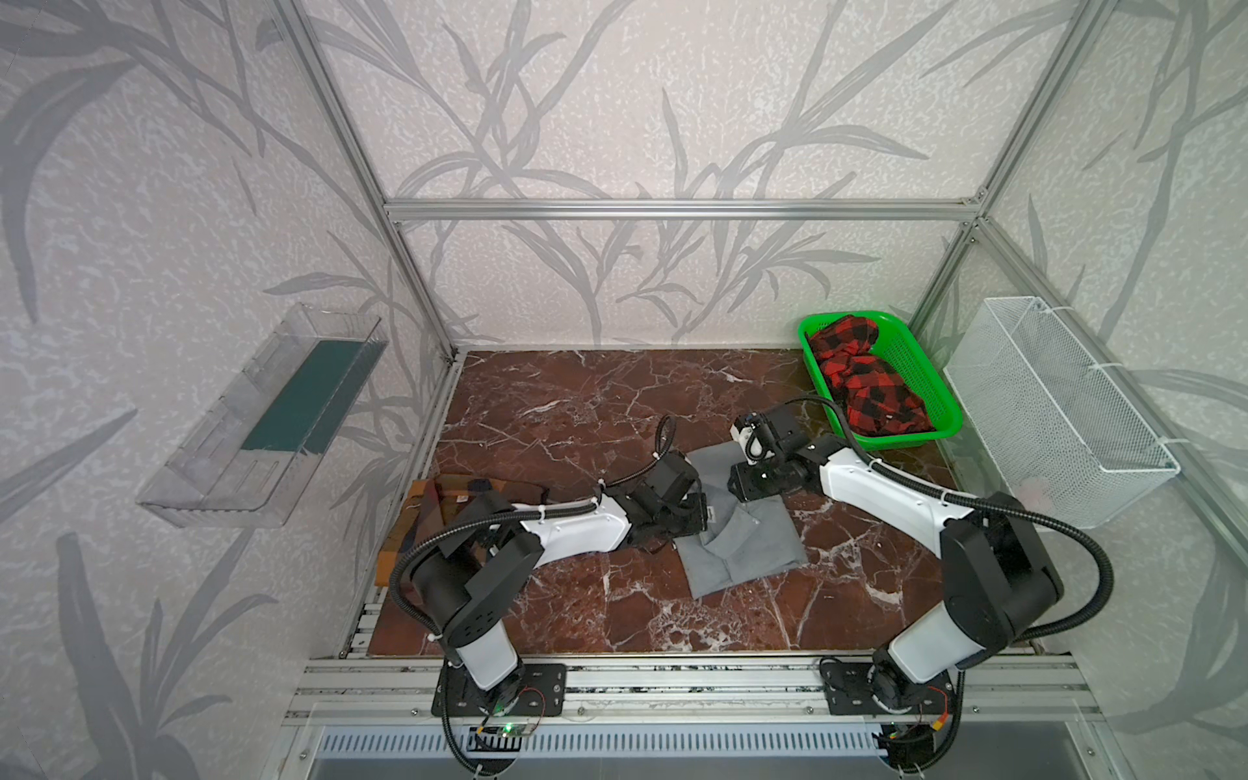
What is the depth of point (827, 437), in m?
0.68
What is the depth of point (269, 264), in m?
0.71
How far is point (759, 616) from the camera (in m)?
0.83
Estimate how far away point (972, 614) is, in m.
0.47
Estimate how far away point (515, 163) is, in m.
0.92
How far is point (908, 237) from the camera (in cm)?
105.0
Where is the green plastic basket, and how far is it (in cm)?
(897, 346), 117.7 cm
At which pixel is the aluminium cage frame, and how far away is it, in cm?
(398, 211), 96.2 cm
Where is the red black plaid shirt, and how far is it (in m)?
(873, 398), 1.062 m
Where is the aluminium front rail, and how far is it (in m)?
(598, 689), 0.767 m
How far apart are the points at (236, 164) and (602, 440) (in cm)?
74.6
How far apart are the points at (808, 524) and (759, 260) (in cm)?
59.1
